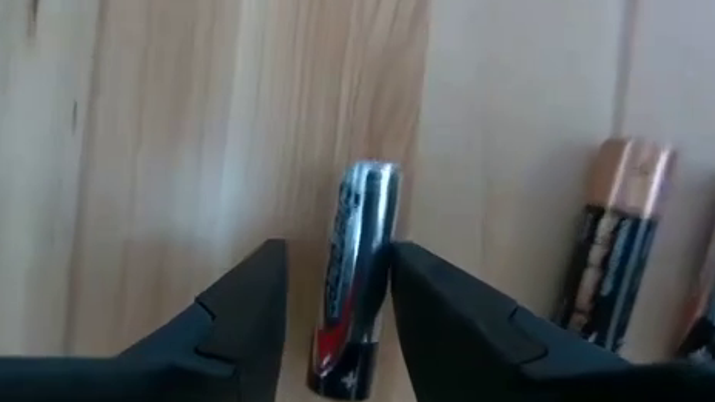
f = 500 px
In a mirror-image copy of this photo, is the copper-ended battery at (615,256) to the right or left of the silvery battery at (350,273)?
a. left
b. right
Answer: a
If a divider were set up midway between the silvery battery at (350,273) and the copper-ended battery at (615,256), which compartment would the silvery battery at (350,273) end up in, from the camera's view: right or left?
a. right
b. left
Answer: b
